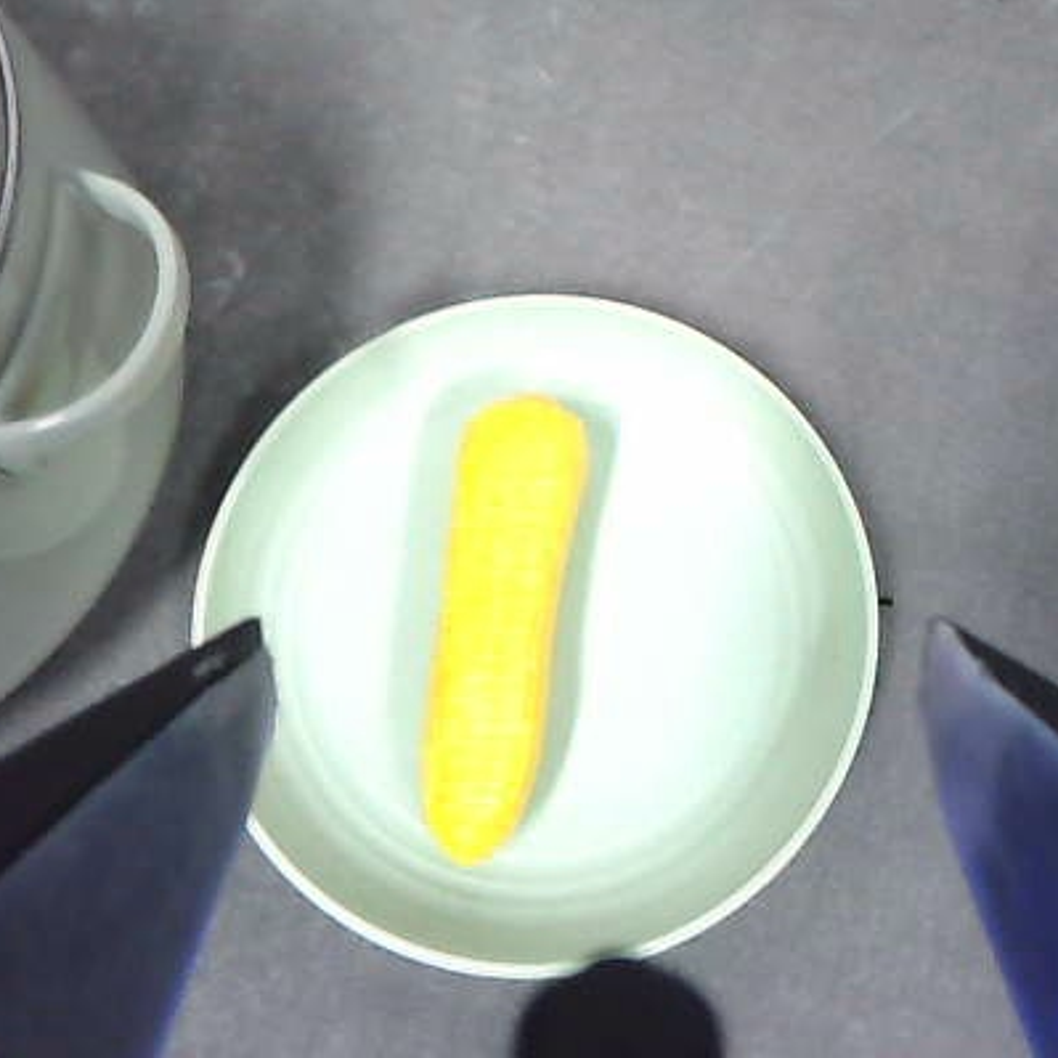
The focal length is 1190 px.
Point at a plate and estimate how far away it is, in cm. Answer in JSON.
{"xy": [762, 582], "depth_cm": 37.8}
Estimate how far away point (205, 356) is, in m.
0.414
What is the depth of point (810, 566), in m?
0.374
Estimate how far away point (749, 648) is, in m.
0.371
